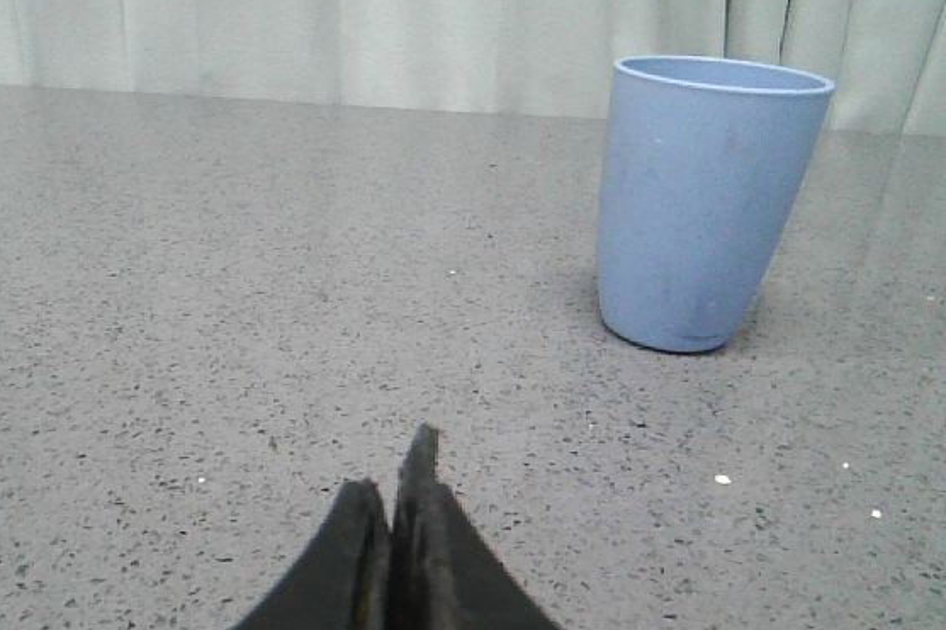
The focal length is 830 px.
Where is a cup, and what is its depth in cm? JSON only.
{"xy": [710, 136], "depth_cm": 28.6}
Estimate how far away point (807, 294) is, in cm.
40.6
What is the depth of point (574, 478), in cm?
25.9
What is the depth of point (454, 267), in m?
0.41
